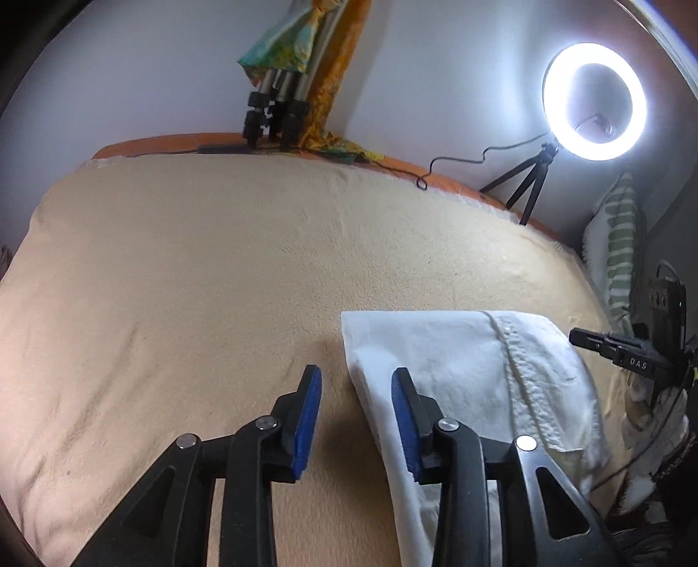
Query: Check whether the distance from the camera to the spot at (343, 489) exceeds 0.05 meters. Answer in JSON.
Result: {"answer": true}
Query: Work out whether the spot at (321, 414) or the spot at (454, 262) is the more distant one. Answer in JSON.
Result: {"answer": "spot at (454, 262)"}
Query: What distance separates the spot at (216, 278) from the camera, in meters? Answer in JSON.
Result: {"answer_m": 0.164}
